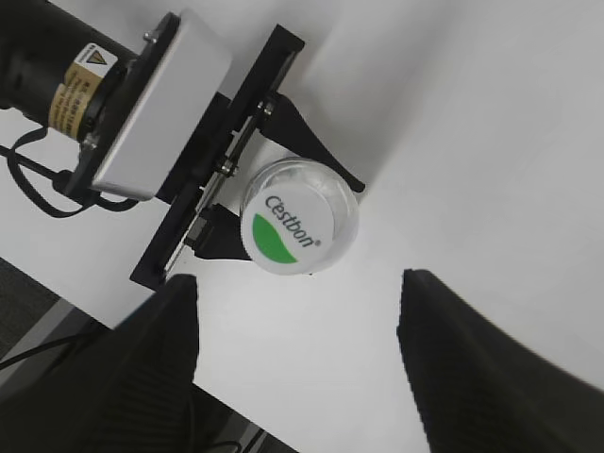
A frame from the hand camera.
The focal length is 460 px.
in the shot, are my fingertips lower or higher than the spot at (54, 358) Higher.
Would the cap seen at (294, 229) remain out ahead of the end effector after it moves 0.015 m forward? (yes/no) Yes.
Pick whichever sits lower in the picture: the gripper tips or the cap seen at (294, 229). The gripper tips.
